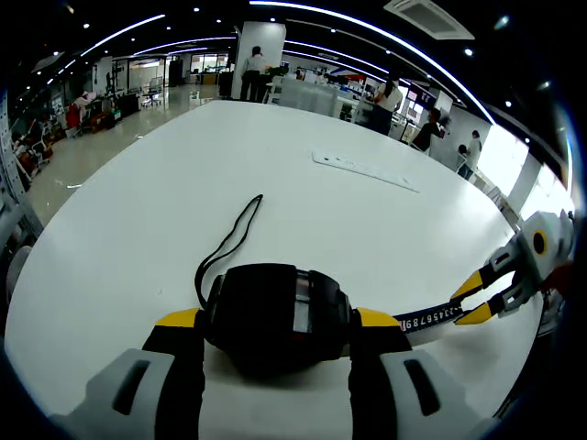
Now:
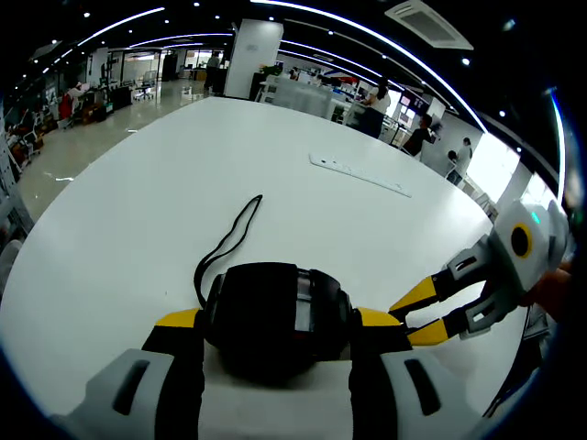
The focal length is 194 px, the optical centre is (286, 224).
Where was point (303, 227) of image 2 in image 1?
[304, 226]
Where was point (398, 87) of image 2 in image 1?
[404, 82]
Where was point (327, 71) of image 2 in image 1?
[334, 69]
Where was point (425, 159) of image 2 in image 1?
[434, 154]
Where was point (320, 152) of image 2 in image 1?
[325, 150]
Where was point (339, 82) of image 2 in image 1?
[346, 80]
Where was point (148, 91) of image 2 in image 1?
[155, 97]
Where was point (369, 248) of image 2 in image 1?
[373, 247]
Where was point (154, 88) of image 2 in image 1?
[161, 94]
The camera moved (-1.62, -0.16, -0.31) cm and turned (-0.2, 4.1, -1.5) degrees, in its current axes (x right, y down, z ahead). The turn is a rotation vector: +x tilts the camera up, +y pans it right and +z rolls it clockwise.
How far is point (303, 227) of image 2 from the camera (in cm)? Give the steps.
Same point in image 1: (304, 226)
Lens distortion: small
Corrected for the turn = (304, 226) rotated by (0.2, -4.1, 1.5) degrees = (290, 226)
Shift in x = 290 - 303 = -13 px
Pixels from centre = 290 - 286 = 4 px
Depth = (focal length · move right - pixels from centre · move ahead) / shift = (194 · (-1.62) - 4 · (-0.31)) / (-13) = (-314.28 - (-1.24)) / (-13) = -313.04 / (-13) = 24.1 cm
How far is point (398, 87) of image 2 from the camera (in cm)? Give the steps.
Same point in image 1: (404, 82)
Lens distortion: too large to triangulate
Depth ≈ 366.9 cm
